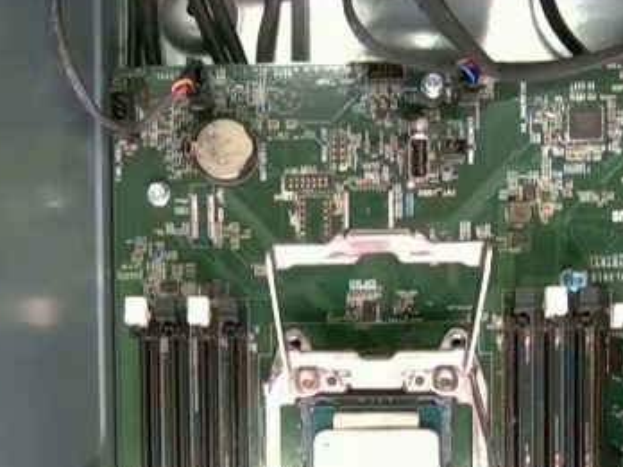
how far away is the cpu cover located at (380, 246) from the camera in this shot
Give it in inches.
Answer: 9.3 in.
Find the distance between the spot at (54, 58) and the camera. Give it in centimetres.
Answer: 21.7 cm.
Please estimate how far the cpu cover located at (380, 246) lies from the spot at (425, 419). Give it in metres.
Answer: 0.060 m.
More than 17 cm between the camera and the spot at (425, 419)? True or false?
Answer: True.
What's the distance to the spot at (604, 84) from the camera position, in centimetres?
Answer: 24.1 cm.
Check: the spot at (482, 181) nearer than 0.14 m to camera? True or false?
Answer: False.
